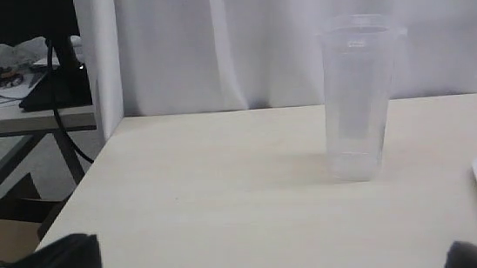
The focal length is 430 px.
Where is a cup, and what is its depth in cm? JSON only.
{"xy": [357, 41], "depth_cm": 39.9}
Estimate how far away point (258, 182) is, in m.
0.499
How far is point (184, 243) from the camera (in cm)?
41.5
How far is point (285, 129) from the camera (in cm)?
61.3
